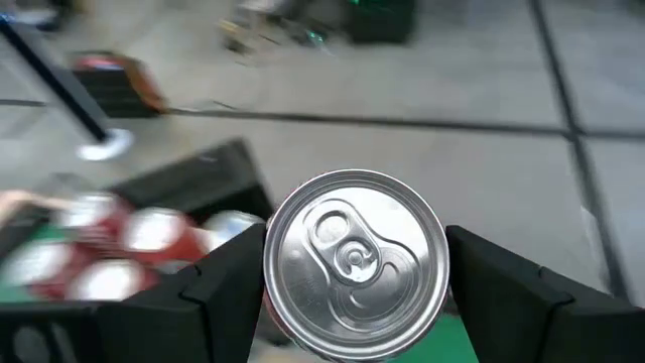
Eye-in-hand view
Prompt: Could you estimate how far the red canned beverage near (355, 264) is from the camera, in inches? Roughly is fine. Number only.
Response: 4

